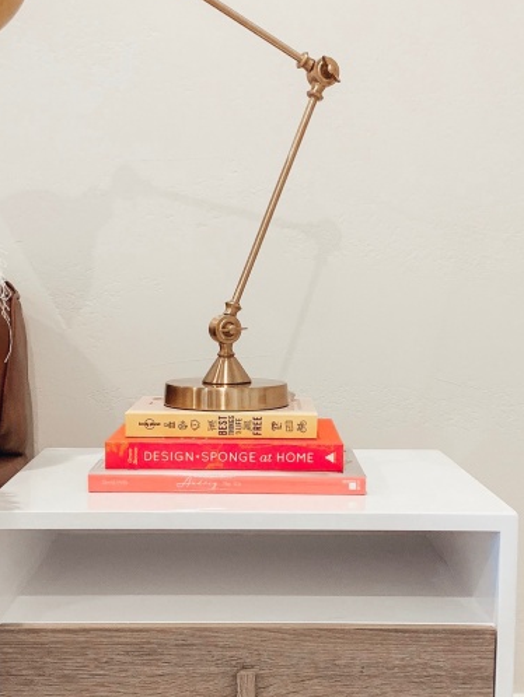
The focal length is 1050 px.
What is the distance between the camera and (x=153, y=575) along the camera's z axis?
1.13 m

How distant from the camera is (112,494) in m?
1.06

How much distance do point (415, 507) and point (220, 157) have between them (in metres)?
0.67

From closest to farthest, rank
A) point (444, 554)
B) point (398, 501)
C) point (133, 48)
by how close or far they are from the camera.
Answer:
point (398, 501) → point (444, 554) → point (133, 48)

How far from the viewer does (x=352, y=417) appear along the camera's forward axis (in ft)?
4.98

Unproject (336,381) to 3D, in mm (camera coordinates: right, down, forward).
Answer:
(108, 48, 1514)

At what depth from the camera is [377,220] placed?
150 centimetres

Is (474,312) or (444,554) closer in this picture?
(444,554)

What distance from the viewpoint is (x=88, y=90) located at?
4.83 feet

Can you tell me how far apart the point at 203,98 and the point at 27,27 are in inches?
10.2

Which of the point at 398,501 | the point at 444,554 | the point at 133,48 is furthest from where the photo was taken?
the point at 133,48

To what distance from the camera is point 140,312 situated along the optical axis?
150cm

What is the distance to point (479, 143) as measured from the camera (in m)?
1.49

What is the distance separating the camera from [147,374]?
1.51 meters

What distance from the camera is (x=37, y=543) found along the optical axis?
3.83ft

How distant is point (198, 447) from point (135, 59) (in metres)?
0.63

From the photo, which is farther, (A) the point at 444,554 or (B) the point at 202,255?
(B) the point at 202,255

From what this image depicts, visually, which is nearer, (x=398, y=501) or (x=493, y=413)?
(x=398, y=501)

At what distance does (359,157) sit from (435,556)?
575 millimetres

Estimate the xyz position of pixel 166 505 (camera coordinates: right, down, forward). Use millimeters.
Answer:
(-93, 153, 1001)

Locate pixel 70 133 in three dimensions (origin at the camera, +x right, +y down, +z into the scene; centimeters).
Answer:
(-27, -30, 148)

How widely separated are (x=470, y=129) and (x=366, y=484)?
63 cm

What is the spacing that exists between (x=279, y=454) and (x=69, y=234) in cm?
55
